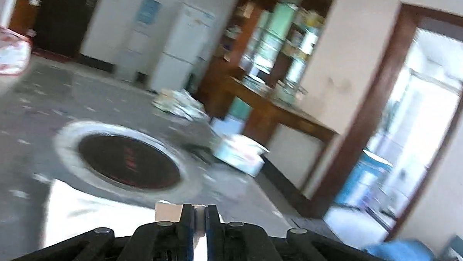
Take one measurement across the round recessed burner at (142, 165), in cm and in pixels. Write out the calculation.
True size ≈ 22.7 cm
Edges: (78, 144), (180, 178)
Apparent size = √((180 − 78)² + (178 − 144)²) = 108 px
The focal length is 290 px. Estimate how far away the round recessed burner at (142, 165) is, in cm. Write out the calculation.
Depth = focal length × true size / apparent size = 290 × 22.7 / 108 = 61.0 cm
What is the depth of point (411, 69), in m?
2.97
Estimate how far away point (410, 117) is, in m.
3.19
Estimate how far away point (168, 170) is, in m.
0.62
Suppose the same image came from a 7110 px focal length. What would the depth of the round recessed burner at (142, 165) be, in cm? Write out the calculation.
Depth = focal length × true size / apparent size = 7110 × 22.7 / 108 = 1494.4 cm
